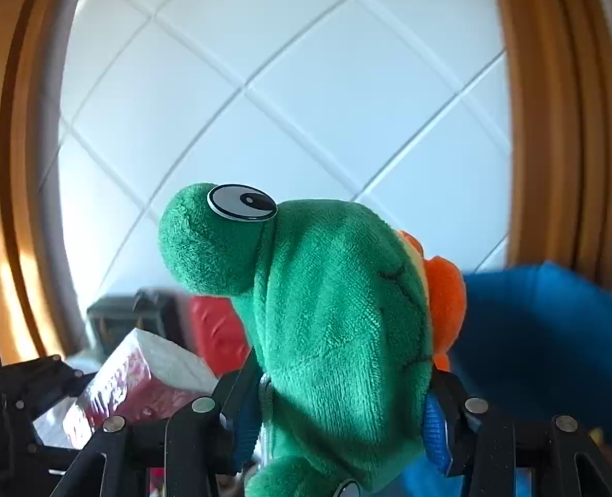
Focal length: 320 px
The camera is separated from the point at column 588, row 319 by 16 in.
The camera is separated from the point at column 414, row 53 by 29 in.
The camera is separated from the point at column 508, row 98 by 29 in.
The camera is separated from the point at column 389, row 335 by 3 in.
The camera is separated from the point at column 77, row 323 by 36 in.
